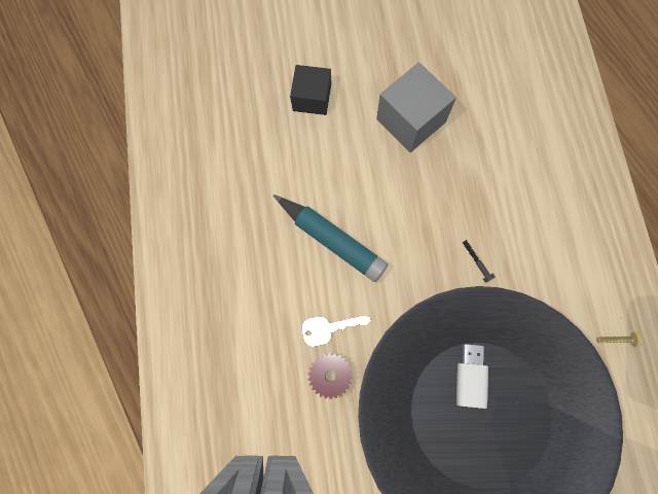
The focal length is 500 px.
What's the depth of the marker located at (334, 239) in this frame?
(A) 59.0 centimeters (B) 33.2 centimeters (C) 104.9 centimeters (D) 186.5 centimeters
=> B
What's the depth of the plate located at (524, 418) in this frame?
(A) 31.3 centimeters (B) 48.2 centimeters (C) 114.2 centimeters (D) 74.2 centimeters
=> A
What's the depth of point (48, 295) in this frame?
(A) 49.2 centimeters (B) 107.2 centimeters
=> B
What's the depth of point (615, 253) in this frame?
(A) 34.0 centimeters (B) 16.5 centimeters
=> A
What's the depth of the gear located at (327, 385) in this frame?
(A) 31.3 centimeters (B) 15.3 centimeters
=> A
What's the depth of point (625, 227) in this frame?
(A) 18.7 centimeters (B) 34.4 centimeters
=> B
